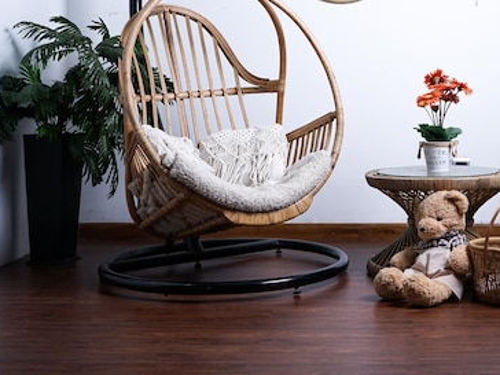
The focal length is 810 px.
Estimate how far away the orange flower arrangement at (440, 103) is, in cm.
344.5
